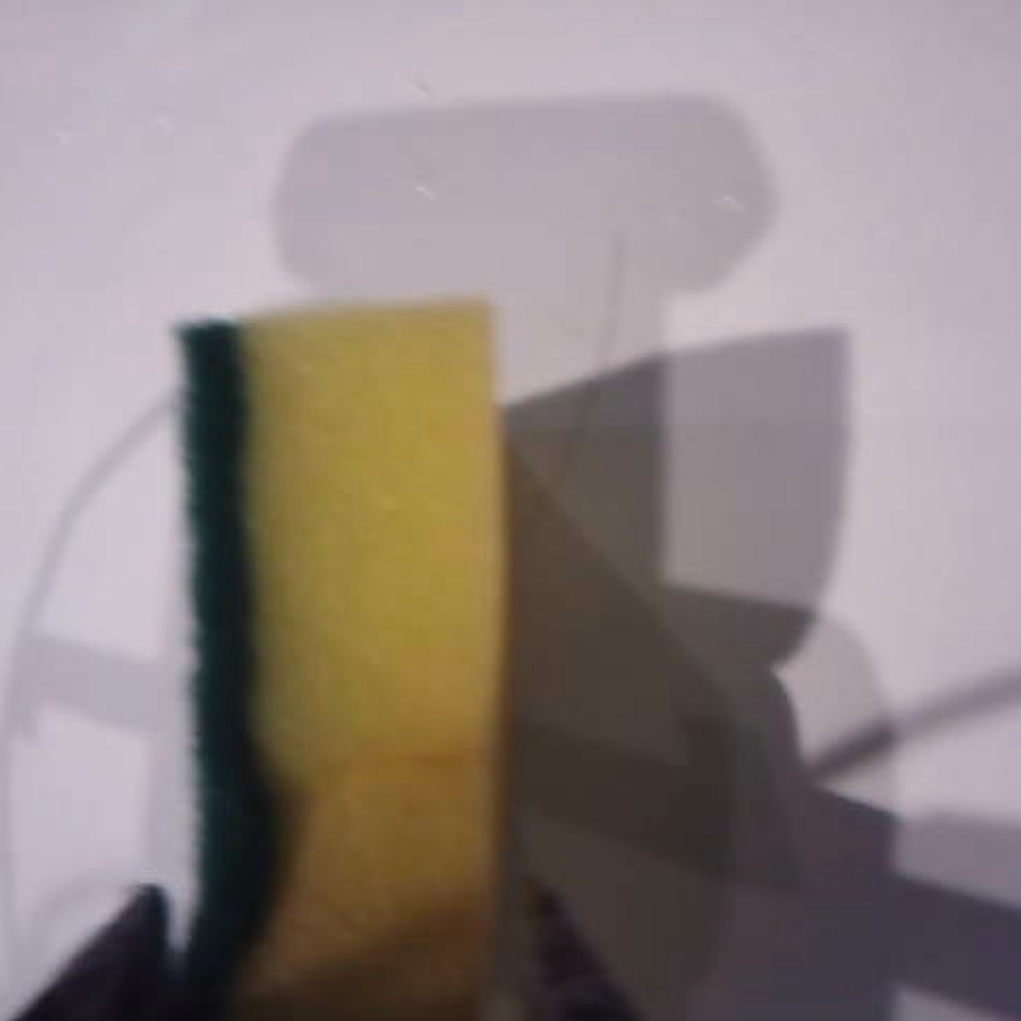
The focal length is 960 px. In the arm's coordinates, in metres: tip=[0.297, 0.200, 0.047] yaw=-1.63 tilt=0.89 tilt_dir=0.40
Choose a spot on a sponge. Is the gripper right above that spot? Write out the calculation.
Sponge: pixel (356, 641)
Spot straight below the gripper: (351, 884)
Gap right in the picture ≈ 0.006 m
Gap up in the picture ≈ 0.022 m
Picture right, in the arm's axes = (cos(yaw), sin(yaw)) = (cos(-1.63), sin(-1.63)) = (-0.059, -0.998)
Picture up, in the arm's axes = (-sin(yaw), cos(yaw)) = (0.998, -0.059)
Move = gap right × picture right + gap up × picture up = 0.006 × (-0.059, -0.998) + 0.022 × (0.998, -0.059) = (0.022, -0.007) m
New position = tip + move = (0.297, 0.200) + (0.022, -0.007) = (0.319, 0.193) m
Distance to move = √(0.022² + (-0.007)²) = 0.023 m
Lined up (within 0.02 m)? 0.023 ≥ 0.02, so no
